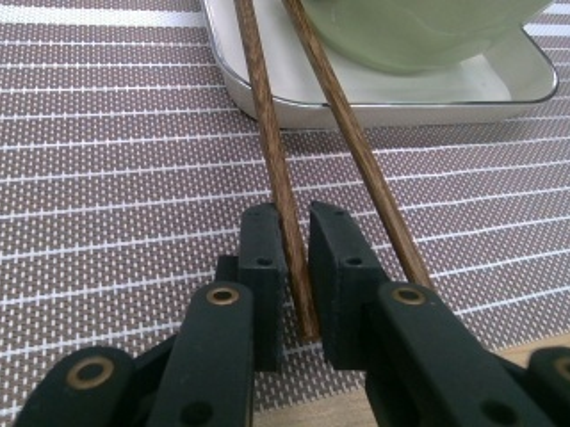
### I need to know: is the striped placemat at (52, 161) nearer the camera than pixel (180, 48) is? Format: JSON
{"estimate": true}

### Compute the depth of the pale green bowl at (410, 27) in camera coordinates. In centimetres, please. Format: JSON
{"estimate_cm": 14.0}

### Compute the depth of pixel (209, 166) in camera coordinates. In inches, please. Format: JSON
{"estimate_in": 5.1}

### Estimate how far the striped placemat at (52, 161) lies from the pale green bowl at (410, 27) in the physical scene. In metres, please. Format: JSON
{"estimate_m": 0.130}

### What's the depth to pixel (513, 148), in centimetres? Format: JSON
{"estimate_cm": 17.5}

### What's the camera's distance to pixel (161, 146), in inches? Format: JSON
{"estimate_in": 5.1}

